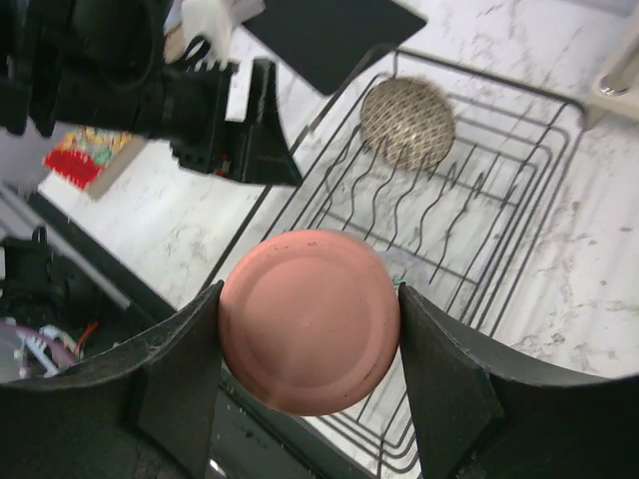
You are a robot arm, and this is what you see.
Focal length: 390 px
[INFO] depth of the spot at pixel 262,116: 30.8 centimeters
[INFO] the spot at pixel 375,101 z distance from camera: 45.4 centimeters
[INFO] true distance the spot at pixel 524,462 to the spot at pixel 130,84: 28.5 centimeters
[INFO] the spot at pixel 524,462 depth estimate: 6.2 centimeters
[INFO] estimated 3D distance, the spot at pixel 343,38 to the spot at pixel 262,116: 41.4 centimeters
[INFO] viewer distance to the spot at pixel 130,84: 25.5 centimeters
